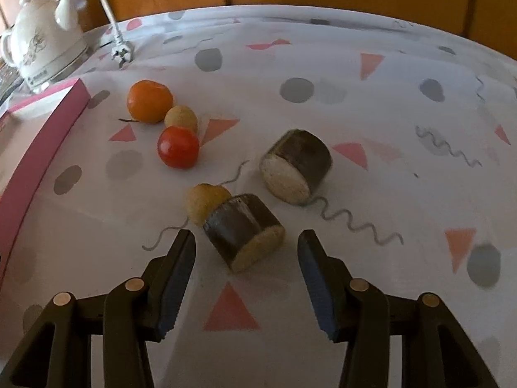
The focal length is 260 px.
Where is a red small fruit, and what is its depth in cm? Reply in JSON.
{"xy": [178, 145], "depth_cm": 16.0}
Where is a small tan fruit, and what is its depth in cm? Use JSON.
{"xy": [204, 198], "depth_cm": 12.9}
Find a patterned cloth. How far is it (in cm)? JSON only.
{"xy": [455, 145], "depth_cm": 15.5}
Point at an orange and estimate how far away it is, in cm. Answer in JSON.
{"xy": [148, 98], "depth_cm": 19.0}
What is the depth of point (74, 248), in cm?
13.5
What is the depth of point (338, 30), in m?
0.285
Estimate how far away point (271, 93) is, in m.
0.217
